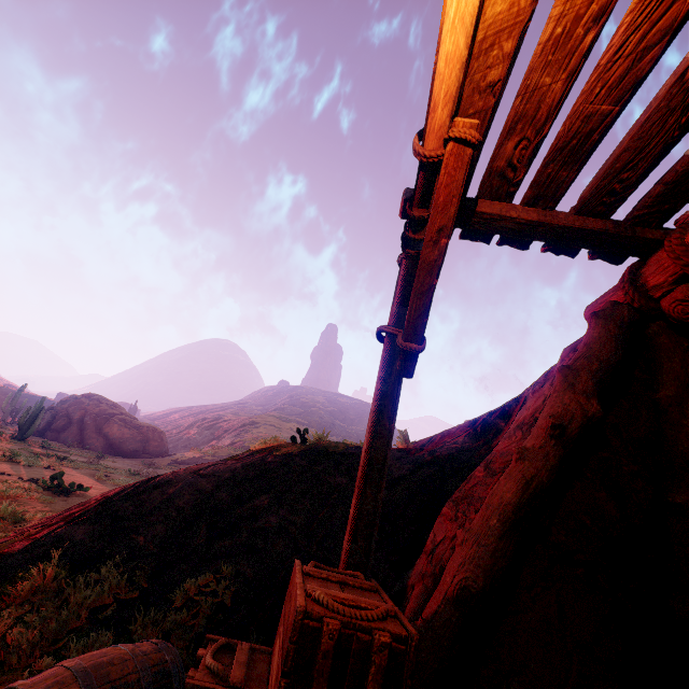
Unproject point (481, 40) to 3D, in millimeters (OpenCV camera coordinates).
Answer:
(883, -1957, 2217)

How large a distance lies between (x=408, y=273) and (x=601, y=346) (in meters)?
1.95

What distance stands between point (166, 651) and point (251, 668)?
0.65 meters

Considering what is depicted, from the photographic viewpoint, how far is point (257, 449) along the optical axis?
274 inches

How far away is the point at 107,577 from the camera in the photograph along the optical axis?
13.0ft

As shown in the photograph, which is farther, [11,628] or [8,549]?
[8,549]

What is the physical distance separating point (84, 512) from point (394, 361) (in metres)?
5.26

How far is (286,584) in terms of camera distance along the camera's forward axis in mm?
3916

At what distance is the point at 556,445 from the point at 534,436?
0.59 feet

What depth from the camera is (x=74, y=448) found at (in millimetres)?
26922

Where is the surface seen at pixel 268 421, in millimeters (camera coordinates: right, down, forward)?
(-12048, 12219, 54688)

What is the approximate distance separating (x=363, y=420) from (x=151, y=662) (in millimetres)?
76517

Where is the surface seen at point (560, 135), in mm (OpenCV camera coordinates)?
(1639, -1590, 2615)

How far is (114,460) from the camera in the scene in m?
26.5

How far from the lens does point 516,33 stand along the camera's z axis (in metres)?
2.14

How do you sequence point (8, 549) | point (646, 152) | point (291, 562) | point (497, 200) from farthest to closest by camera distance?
point (8, 549) > point (291, 562) > point (497, 200) > point (646, 152)

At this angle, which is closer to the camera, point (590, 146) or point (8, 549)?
point (590, 146)

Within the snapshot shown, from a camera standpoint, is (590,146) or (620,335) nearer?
(590,146)

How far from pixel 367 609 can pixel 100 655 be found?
5.82 feet

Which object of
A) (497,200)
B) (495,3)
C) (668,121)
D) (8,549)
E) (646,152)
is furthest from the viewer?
(8,549)

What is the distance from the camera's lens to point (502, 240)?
3.69 meters

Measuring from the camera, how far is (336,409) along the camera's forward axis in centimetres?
7781

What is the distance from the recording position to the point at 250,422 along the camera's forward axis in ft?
174
